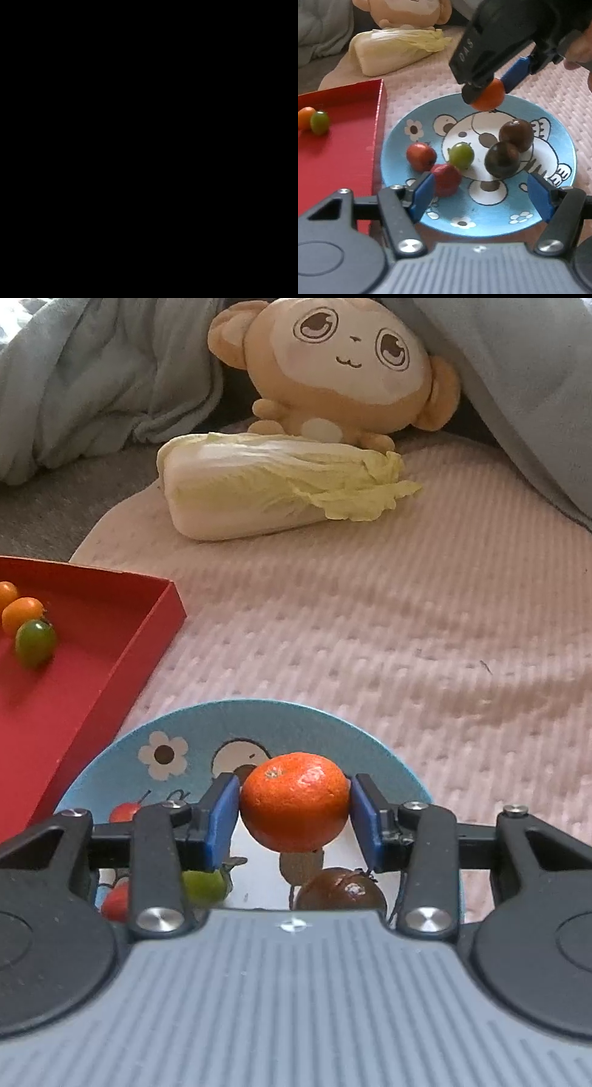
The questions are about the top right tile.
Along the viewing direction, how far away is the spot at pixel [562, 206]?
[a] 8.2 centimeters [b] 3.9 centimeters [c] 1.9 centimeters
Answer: a
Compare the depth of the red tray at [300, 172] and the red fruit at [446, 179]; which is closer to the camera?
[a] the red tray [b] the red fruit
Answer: b
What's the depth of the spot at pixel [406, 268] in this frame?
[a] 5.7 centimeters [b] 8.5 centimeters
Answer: a
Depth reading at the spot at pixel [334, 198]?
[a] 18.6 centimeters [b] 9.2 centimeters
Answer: b
